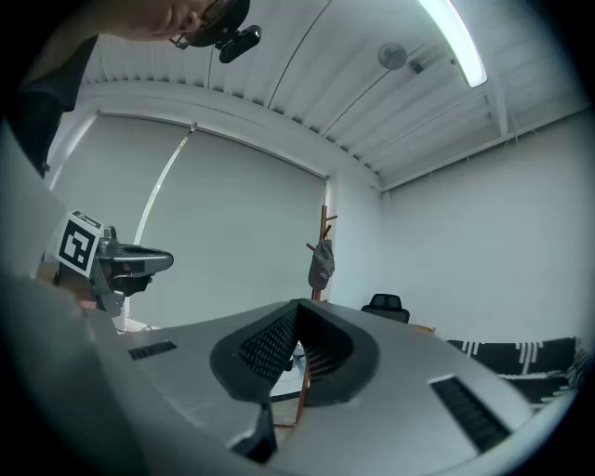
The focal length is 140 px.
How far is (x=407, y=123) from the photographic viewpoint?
114.6 cm

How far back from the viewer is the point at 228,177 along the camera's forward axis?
1.352 metres

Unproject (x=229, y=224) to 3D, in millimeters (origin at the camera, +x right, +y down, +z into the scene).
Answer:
(-679, -98, 1290)

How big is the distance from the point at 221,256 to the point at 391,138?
244.0cm

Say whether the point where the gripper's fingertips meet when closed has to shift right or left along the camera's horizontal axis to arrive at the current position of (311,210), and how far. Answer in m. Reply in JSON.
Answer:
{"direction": "right", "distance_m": 0.178}

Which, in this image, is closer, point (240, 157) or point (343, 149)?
point (240, 157)

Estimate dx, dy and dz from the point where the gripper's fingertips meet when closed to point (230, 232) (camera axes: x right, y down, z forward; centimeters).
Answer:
(-65.7, -6.9, 117.5)

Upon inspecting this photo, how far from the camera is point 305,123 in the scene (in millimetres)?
1502

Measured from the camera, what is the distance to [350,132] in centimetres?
152.4

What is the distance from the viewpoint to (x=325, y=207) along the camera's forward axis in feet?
2.971

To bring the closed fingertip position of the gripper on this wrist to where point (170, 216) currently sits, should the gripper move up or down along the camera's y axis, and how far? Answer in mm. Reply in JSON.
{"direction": "up", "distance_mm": 223}

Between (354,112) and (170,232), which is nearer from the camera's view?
(170,232)

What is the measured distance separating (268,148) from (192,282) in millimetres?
1684

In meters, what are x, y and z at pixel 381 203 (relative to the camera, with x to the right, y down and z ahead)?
(1.477, -0.560, 2.261)

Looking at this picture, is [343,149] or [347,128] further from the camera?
[343,149]

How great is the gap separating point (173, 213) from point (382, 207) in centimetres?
291.3

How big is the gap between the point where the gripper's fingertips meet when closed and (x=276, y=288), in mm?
1410

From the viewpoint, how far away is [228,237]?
1266mm

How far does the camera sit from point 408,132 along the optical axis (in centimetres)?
125.8

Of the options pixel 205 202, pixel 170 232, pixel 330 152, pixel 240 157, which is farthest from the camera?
pixel 330 152

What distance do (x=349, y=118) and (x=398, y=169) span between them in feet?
4.059

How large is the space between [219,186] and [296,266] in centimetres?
118.4

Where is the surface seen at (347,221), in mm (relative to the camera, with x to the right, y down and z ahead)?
(604, -160, 1689)

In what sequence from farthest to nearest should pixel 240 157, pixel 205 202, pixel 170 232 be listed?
pixel 240 157 > pixel 205 202 > pixel 170 232

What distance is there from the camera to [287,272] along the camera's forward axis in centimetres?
148.8

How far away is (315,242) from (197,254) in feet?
4.217

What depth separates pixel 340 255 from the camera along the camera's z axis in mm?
1531
